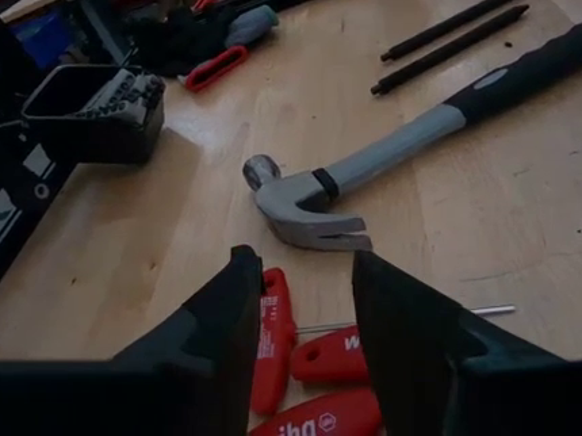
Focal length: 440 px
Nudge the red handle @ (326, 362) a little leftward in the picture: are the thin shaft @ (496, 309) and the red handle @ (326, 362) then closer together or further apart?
further apart
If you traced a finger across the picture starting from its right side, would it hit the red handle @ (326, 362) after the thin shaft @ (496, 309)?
yes
